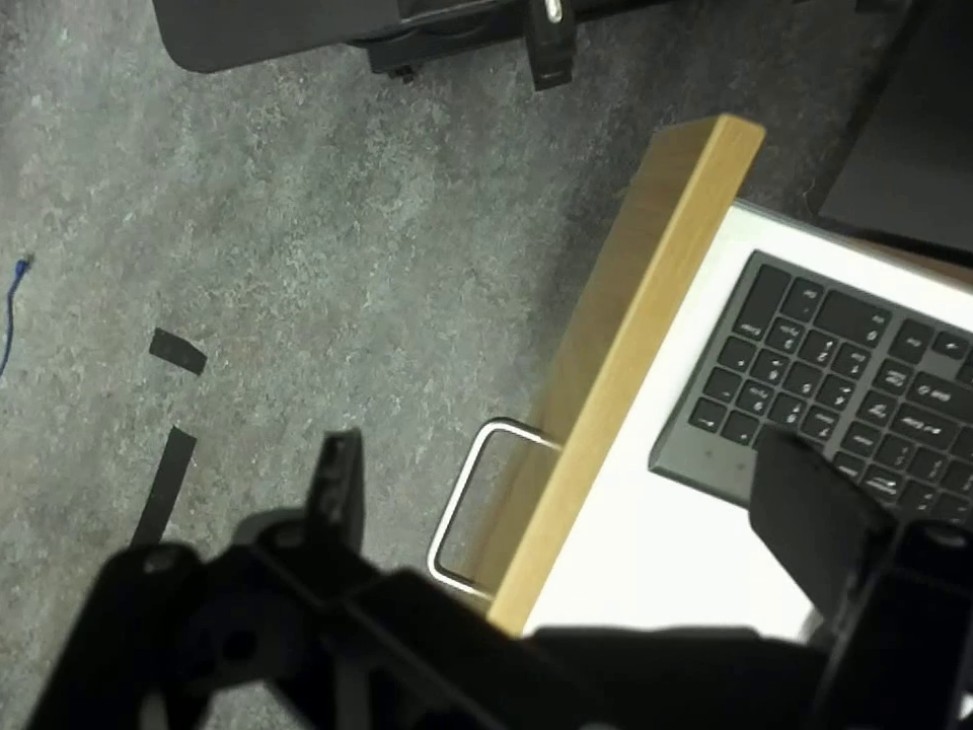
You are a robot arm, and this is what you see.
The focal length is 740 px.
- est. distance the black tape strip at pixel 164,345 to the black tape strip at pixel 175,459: 8 in.
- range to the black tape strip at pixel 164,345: 50 in.
